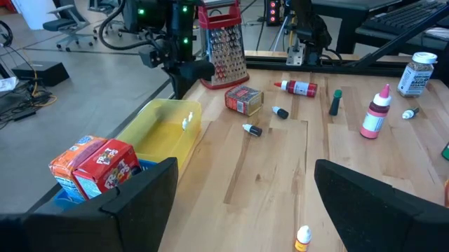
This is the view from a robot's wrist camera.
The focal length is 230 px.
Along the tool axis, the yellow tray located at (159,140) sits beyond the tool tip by 0.33 metres.
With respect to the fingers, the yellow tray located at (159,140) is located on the left.
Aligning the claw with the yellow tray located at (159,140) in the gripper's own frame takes 0.15 metres left and 0.13 metres down.
